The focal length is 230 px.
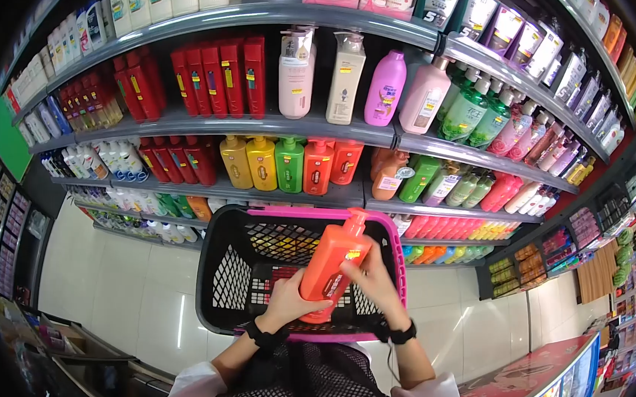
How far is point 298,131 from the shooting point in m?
0.612

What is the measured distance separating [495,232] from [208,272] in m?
1.443

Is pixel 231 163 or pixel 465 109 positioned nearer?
pixel 465 109

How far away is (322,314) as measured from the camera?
1.365 feet

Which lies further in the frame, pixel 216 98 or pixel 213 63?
pixel 216 98

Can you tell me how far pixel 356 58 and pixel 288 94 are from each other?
0.172 m

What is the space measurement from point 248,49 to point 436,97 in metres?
0.427

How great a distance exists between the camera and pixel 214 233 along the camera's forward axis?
0.611 meters

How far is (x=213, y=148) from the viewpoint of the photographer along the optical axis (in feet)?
2.511

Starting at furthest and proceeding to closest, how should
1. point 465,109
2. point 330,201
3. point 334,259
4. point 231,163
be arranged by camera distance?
1. point 330,201
2. point 231,163
3. point 465,109
4. point 334,259

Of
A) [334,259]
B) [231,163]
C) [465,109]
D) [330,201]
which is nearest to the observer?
[334,259]

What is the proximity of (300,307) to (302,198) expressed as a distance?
0.525 metres

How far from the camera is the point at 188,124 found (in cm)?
56.2

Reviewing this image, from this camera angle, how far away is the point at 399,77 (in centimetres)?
44.3

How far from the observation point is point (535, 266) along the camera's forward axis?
2.928 ft

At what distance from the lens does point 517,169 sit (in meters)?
0.596

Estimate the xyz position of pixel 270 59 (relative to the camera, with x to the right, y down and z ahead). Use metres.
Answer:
(-0.116, -0.327, 0.464)

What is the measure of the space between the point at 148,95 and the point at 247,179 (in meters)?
0.447

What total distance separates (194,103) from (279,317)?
0.542m

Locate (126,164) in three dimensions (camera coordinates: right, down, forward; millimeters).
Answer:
(-790, -144, 691)

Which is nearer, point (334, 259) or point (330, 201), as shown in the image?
point (334, 259)

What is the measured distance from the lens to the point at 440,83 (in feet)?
1.375

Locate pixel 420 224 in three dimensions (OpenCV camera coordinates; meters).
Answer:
(0.491, 0.121, 1.022)
